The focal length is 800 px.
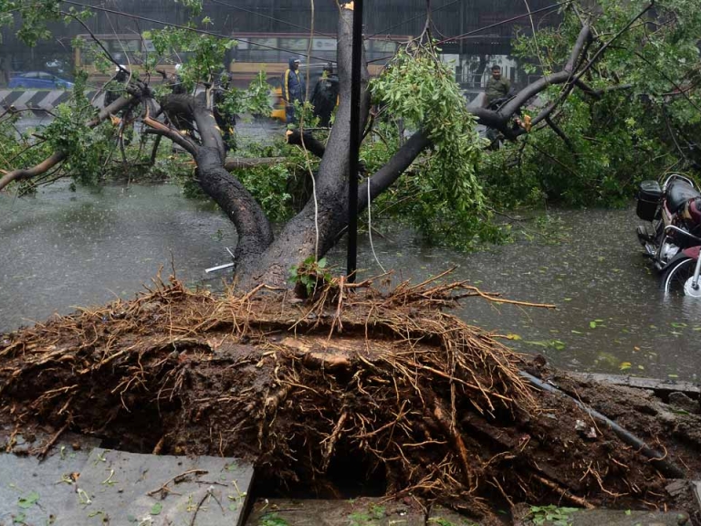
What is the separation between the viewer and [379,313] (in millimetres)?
3938

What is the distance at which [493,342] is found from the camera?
3.91 metres

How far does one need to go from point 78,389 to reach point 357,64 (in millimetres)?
2393

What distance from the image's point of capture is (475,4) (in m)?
13.5

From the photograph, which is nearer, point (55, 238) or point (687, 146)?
point (55, 238)

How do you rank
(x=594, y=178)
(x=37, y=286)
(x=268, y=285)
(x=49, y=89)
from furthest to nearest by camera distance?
(x=49, y=89)
(x=594, y=178)
(x=37, y=286)
(x=268, y=285)

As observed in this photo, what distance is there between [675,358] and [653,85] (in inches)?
195

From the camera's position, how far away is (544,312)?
6.46 m

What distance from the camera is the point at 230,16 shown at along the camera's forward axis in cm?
1503

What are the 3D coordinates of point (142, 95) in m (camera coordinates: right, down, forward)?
(-2.64, -2.13, 10.12)

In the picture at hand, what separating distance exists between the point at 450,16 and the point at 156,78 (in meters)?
5.30

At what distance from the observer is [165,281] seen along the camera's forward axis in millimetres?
6875

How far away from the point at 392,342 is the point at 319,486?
729mm

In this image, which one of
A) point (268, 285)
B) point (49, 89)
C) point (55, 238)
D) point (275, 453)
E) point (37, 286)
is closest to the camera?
point (275, 453)

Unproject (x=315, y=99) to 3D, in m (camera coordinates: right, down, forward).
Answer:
(-0.55, -2.58, 12.61)

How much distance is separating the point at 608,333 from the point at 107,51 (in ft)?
23.9

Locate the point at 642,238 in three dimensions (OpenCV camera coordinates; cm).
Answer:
(289, -24, 798)

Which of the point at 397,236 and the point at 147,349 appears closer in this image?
the point at 147,349

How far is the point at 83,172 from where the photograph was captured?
985cm

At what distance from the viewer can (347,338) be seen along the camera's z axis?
3.81 m

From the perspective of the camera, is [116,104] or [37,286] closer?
[37,286]

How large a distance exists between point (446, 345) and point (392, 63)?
4043mm

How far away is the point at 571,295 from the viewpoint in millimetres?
6869
